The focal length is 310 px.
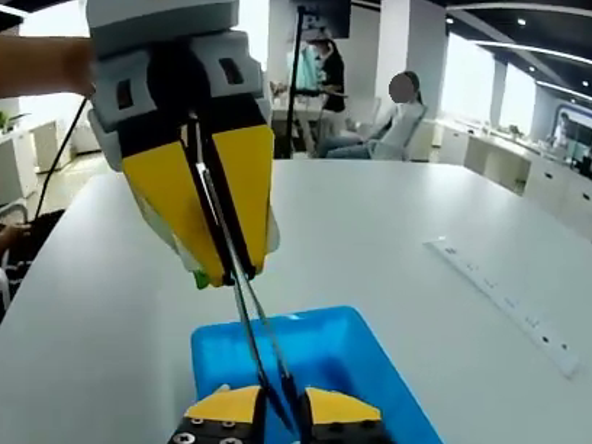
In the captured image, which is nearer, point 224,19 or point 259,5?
point 224,19

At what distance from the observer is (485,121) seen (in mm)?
4422

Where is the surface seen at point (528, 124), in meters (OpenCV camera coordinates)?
(4.211, -1.891, 4.184)

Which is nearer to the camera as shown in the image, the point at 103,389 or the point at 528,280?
the point at 103,389

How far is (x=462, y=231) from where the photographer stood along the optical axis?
0.494m

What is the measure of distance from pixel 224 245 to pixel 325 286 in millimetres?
255

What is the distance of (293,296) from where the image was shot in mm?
309

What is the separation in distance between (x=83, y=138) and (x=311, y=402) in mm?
4665

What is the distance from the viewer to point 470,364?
0.230 m

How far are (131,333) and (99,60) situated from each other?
0.738 ft

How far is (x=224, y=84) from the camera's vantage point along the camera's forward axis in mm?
116

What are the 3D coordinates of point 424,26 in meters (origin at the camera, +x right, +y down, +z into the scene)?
(1.733, -2.673, 3.274)

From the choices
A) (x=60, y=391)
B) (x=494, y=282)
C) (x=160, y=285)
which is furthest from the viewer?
(x=494, y=282)

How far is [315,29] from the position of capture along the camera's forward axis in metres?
1.629

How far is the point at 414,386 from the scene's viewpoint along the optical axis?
21.2 cm

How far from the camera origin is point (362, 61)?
12.900ft

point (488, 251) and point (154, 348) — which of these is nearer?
point (154, 348)

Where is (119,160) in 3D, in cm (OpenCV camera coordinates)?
(-6.5, -2.5, 10.0)

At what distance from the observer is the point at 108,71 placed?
0.376 ft

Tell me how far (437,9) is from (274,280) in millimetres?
4629

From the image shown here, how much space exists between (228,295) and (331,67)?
6.773ft

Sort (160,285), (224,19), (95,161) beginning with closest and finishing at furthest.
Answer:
(224,19) → (160,285) → (95,161)

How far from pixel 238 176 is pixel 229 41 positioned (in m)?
0.089
